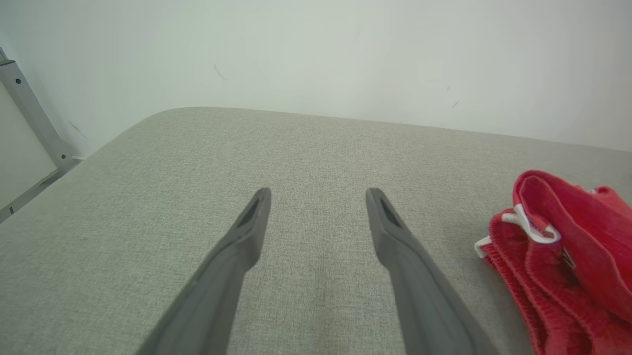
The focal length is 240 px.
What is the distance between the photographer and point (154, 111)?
23.53 inches

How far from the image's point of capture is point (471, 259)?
0.192m

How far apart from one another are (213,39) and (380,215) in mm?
564

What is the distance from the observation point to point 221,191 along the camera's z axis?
0.238 m

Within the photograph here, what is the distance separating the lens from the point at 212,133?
0.334m

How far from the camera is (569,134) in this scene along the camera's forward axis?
0.595 metres

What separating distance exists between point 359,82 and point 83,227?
1.709 feet

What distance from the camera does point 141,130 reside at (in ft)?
1.161

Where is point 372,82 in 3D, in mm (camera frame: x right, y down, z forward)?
(133, -201, 545)

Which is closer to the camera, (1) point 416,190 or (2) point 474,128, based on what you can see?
(1) point 416,190

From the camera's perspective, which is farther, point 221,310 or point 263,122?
point 263,122

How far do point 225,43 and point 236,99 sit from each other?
0.121 meters

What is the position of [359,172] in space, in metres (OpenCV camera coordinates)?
(0.052, 0.001, 0.272)

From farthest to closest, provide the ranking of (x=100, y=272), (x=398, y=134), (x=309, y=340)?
(x=398, y=134)
(x=100, y=272)
(x=309, y=340)

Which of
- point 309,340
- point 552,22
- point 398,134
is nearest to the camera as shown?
point 309,340

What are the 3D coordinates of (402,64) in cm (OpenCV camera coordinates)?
(19.2, -23.3, 52.0)

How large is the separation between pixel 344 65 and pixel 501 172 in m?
0.369

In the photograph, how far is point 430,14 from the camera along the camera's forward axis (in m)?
0.465

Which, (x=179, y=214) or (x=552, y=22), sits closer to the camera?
(x=179, y=214)

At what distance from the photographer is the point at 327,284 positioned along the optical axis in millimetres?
172

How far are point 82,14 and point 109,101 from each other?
19.3 cm

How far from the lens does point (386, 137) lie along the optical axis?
0.356 m

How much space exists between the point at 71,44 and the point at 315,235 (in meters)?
0.716
